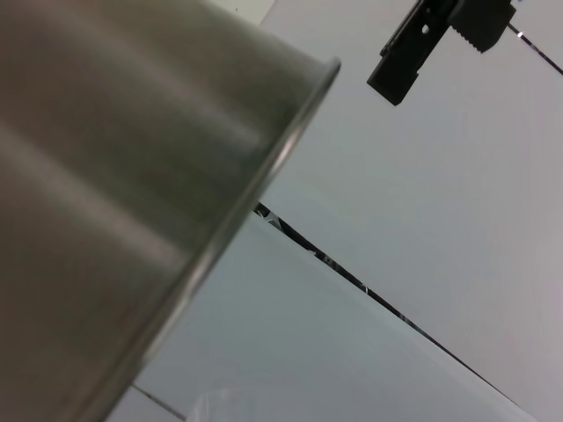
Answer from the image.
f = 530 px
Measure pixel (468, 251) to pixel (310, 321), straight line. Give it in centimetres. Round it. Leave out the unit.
25

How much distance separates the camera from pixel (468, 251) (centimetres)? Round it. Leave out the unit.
78

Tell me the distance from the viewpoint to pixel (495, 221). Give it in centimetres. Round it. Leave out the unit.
75

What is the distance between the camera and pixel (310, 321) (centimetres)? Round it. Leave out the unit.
75

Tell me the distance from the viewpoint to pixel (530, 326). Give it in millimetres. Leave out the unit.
808

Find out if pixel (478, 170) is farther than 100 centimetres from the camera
No

